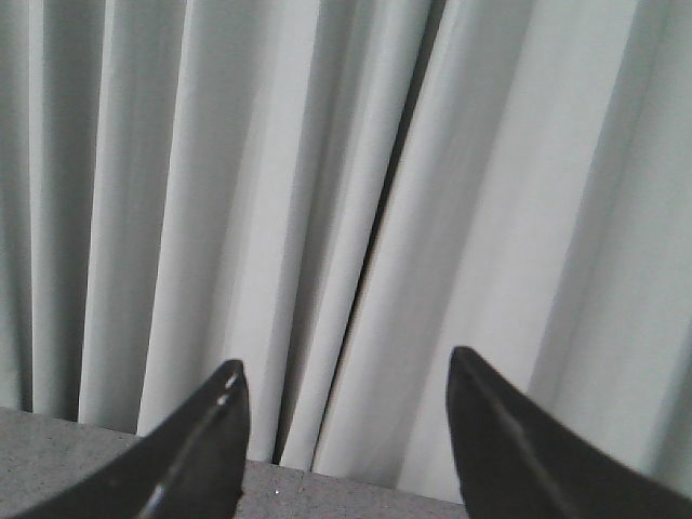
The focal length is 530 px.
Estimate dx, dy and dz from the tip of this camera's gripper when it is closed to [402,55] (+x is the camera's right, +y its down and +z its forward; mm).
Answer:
(61, -237, 456)

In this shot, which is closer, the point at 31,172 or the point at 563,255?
the point at 563,255

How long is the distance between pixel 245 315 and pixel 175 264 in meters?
0.11

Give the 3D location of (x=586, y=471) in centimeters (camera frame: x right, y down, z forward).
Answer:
(3.1, 2.8, 6.8)

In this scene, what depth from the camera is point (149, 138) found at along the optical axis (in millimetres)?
652

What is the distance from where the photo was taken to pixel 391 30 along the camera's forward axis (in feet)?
1.85

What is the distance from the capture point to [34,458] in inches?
25.10

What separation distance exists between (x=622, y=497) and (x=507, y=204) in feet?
1.93

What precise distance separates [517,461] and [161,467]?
1.90 inches

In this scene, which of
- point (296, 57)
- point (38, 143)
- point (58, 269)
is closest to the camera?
point (296, 57)

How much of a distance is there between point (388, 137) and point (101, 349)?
46.6 cm

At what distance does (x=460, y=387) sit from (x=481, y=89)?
554 millimetres

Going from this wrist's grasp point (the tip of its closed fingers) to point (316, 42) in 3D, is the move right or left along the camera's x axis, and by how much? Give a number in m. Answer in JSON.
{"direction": "left", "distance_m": 0.031}

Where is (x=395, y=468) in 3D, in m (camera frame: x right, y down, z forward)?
(0.072, 0.305, 0.738)

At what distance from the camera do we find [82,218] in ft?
2.30

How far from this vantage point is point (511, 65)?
594 millimetres

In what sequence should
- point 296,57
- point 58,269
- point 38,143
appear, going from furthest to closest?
1. point 58,269
2. point 38,143
3. point 296,57

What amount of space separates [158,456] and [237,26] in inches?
23.81

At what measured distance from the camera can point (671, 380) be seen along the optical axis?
2.064 feet

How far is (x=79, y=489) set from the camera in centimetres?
6.8

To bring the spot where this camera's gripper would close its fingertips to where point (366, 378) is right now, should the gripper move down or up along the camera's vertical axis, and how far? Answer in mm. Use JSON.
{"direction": "down", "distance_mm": 132}

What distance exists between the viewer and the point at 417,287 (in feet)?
2.15

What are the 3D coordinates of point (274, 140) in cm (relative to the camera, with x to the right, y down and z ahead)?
(-7.9, -12.4, 61.8)

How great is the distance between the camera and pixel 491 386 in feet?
0.30

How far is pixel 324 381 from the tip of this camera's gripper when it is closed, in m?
0.57

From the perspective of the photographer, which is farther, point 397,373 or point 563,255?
point 397,373

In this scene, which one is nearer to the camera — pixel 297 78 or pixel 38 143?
pixel 297 78
